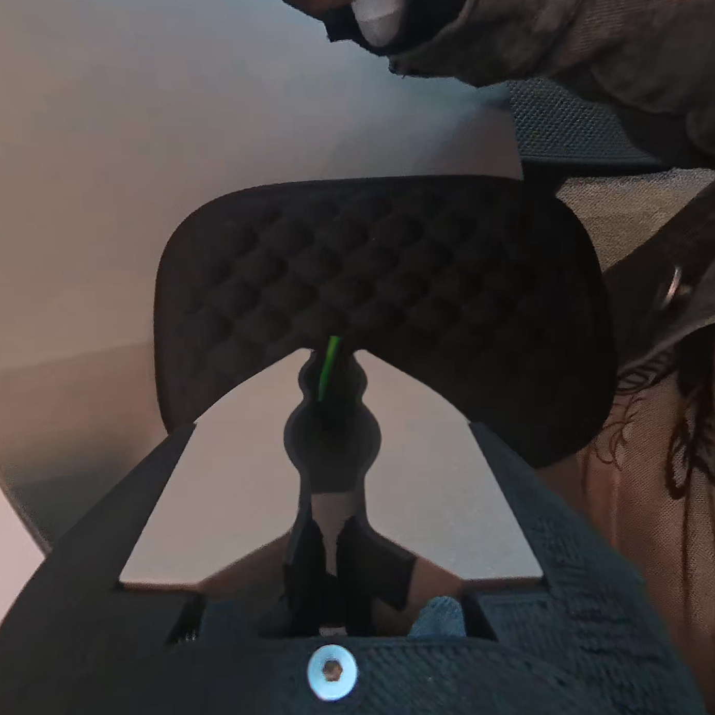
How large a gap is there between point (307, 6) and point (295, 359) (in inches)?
4.04

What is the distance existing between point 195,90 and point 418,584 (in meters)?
0.226

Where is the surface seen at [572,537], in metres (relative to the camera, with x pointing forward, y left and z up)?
(0.069, -0.035, -0.030)

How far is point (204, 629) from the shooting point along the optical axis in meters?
0.054

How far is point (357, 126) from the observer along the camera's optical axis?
0.203 meters

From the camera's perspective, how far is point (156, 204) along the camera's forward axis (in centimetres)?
18.5

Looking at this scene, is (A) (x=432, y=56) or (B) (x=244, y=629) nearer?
(B) (x=244, y=629)

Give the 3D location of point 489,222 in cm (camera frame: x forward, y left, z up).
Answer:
(17.6, -5.3, 5.4)

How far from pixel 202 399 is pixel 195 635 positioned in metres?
0.104

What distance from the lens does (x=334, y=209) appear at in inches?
6.70

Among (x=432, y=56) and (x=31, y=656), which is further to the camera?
(x=432, y=56)

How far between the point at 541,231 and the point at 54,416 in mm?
211

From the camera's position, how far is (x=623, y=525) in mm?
182

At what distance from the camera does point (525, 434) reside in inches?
6.31

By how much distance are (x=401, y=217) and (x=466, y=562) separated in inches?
5.49

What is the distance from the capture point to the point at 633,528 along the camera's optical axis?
0.587ft

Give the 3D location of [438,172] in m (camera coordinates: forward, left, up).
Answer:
(0.202, -0.036, 0.085)

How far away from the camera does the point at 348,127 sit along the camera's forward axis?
202 millimetres

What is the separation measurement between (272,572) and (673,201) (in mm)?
1313

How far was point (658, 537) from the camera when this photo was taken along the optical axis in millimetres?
171
